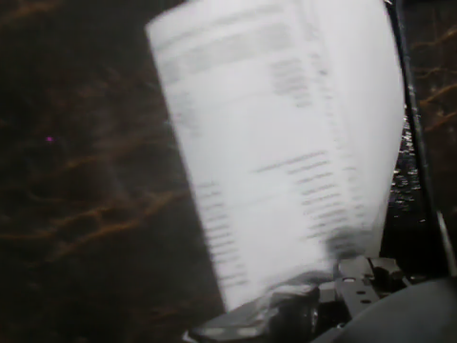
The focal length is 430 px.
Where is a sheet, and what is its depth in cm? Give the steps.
Position in the image: (279, 143)
Opposite edges: (184, 162), (402, 100)
Apparent size = sqrt((402 - 184)^2 + (162 - 100)^2) = 227 px
Real size: about 14.5 cm
Distance from the camera = focal length * real size / apparent size = 430 * 14.5 / 227 = 27.5 cm
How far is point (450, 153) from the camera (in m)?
0.28
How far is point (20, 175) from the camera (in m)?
0.28
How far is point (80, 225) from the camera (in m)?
0.28
